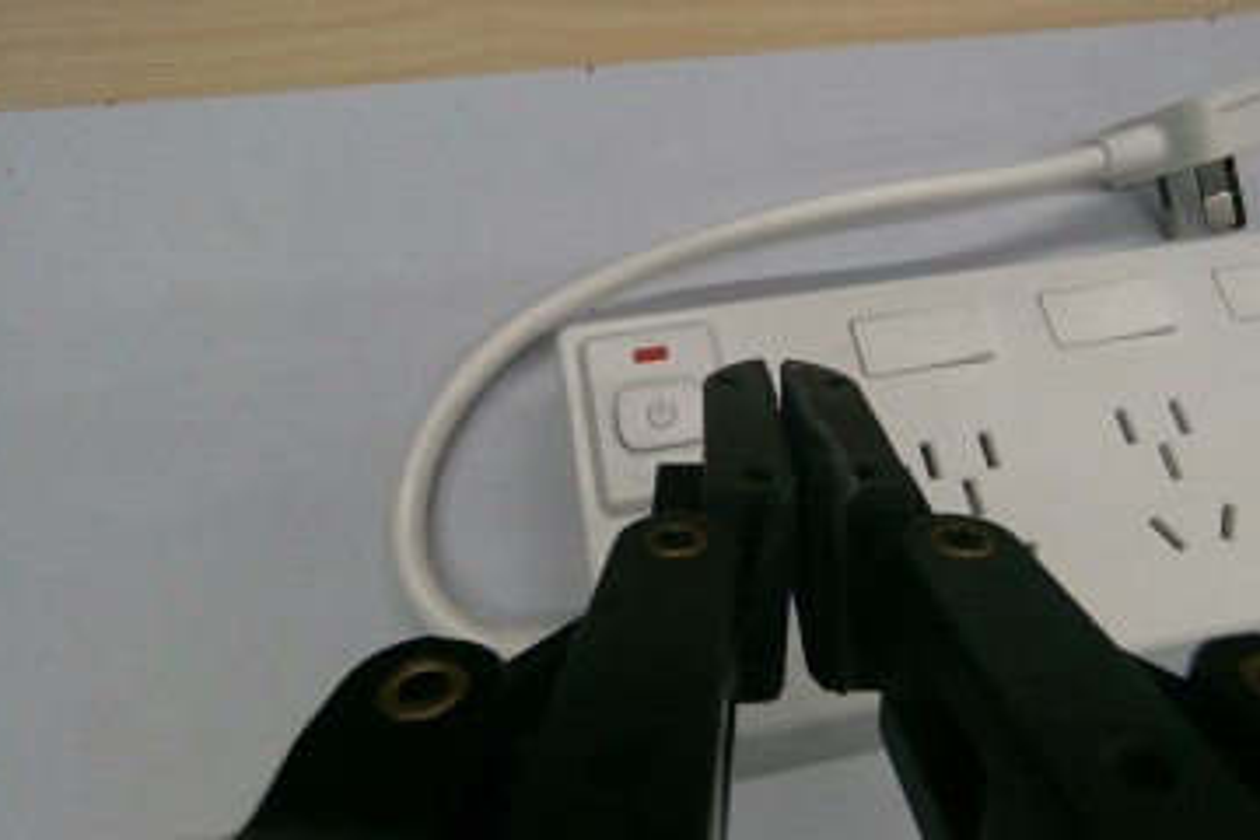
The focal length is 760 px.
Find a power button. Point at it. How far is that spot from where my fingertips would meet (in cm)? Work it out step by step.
Where the fingertips would meet: pixel (789, 433), depth: about 11.2 cm
Power button: pixel (656, 404), depth: about 15.1 cm
Ahead = object depth - fingertip depth = 15.1 - 11.2 = 3.9 cm
Right of the fingertips: about -2.3 cm
Down from the fingertips: about -0.5 cm
Straight-line distance = sqrt(ahead^2 + right^2 + down^2) = sqrt(3.9^2 + (-2.3)^2 + (-0.5)^2) = 4.6 cm
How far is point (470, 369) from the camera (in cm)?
17.2
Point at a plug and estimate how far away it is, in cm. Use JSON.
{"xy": [1191, 134], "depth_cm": 18.2}
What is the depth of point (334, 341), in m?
0.18
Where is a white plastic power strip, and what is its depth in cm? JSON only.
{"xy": [1177, 404], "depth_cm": 16.1}
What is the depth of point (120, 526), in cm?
16.2
